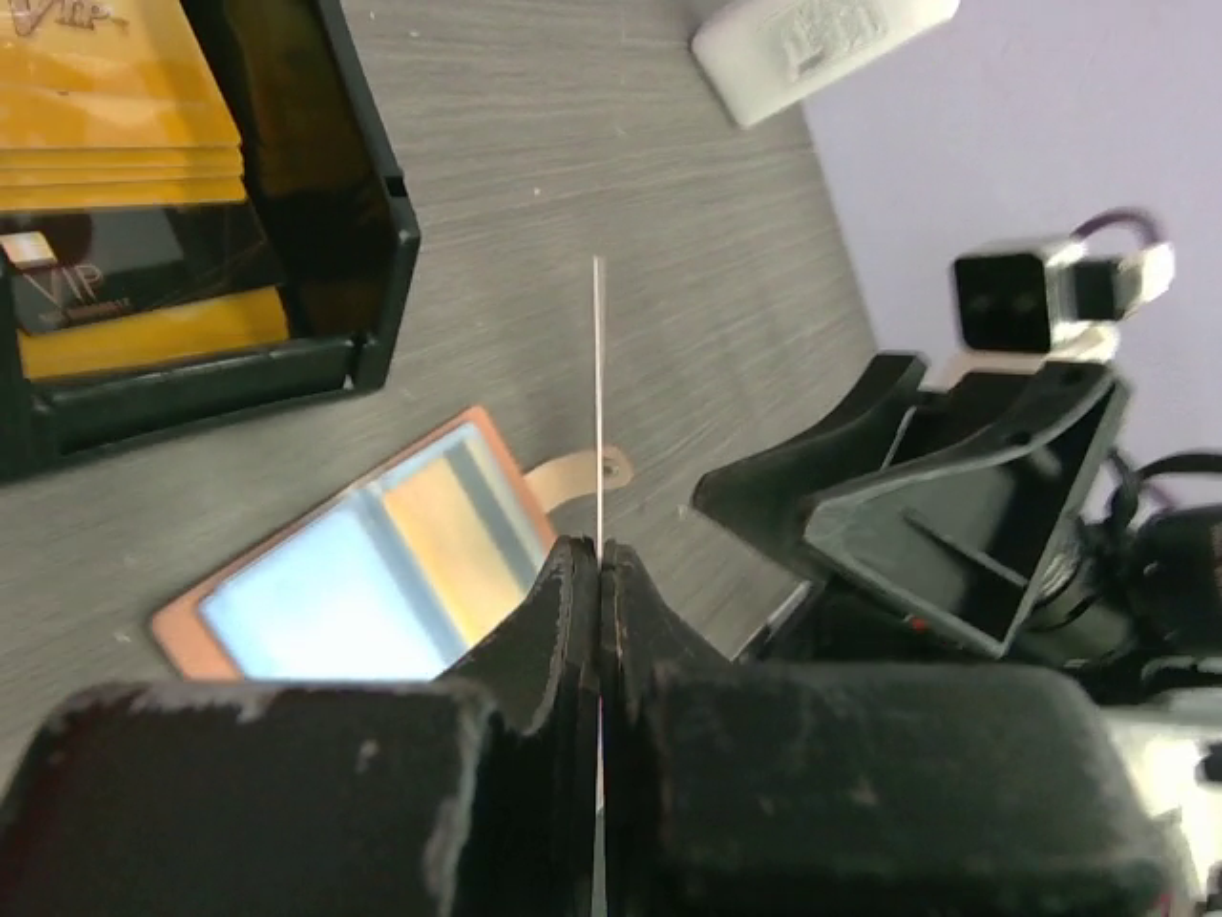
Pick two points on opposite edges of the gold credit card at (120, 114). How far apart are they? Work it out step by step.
True span ≈ 1.7 cm
Edges: (120, 96), (120, 148)
Span in pixels = 148 − 96 = 52 px
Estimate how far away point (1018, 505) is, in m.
0.238
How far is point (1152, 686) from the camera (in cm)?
32.4
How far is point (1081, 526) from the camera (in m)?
0.280
